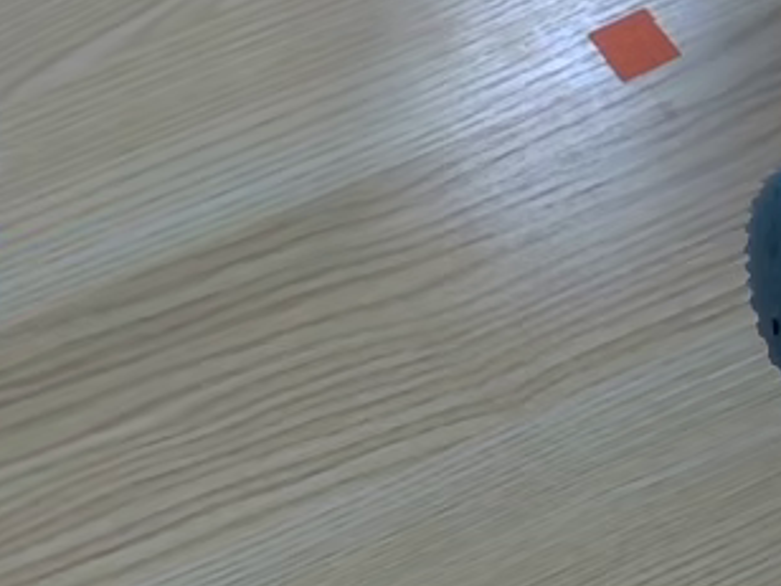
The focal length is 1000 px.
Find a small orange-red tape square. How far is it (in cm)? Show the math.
Pixel: (632, 41)
Opposite edges: (607, 58), (661, 31)
Size in pixels = √((661 − 607)² + (58 − 31)²) = 60 px
Physical size ≈ 1.9 cm
Depth = focal length × physical size ÷ size in pixels = 1000 × 1.9 ÷ 60 = 31.7 cm
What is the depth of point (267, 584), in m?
0.270
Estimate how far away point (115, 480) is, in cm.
28.8
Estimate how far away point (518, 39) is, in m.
0.316
